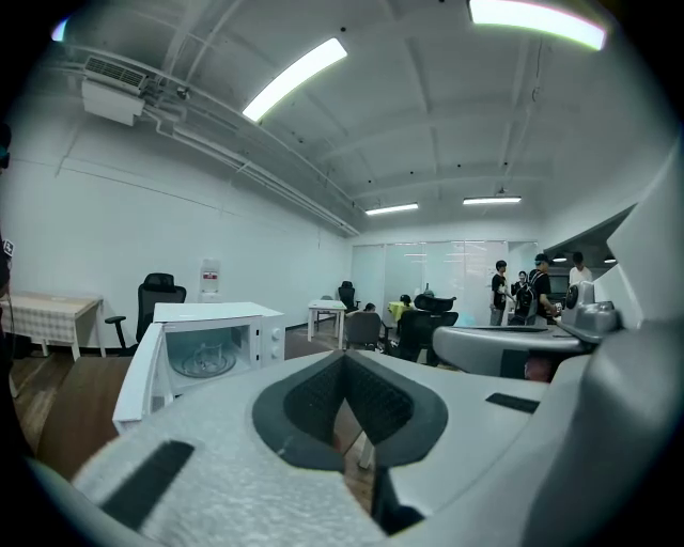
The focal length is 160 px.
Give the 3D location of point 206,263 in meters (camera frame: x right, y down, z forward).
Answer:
(-1.895, -0.121, 1.873)

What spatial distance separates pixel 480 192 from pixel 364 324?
4.463 meters

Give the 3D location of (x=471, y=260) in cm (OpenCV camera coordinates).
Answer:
(325.3, -29.7, 342.0)

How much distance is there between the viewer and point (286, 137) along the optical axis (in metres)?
2.342

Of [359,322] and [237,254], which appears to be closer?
[359,322]

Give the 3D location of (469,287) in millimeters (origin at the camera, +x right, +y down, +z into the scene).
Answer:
(3156, 397, 3391)

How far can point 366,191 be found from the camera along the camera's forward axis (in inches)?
147.50

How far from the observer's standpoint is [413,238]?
4195mm

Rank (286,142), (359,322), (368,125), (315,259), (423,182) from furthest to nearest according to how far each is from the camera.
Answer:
(315,259), (423,182), (286,142), (368,125), (359,322)

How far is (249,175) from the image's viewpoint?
209.5 centimetres

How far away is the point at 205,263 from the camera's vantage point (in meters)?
1.860

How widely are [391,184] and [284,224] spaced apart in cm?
257.9

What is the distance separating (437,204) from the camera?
12.890 ft

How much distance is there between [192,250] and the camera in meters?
1.747

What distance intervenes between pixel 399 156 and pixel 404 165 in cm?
28.8

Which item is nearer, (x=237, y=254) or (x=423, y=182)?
(x=237, y=254)

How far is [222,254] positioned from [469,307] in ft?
17.149

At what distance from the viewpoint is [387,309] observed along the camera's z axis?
4.327 metres

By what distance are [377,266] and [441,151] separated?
10.613ft

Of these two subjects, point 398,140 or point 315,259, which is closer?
point 398,140

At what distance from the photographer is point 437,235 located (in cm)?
388.0

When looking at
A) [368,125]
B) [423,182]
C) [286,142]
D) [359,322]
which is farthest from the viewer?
[423,182]

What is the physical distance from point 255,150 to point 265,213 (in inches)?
44.59
